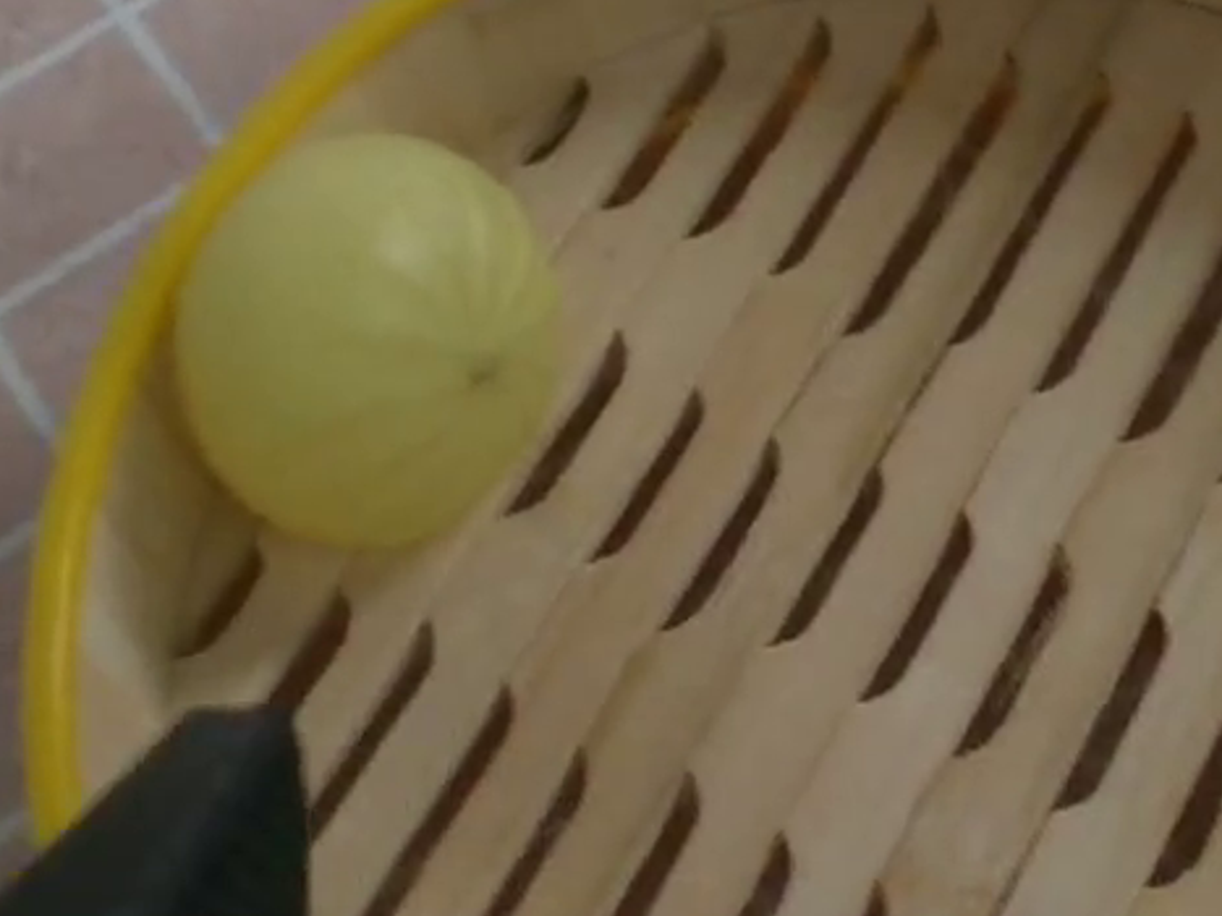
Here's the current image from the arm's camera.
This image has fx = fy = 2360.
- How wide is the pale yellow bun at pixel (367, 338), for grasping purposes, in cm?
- 5.4 cm
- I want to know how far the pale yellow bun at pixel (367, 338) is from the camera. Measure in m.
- 0.298 m
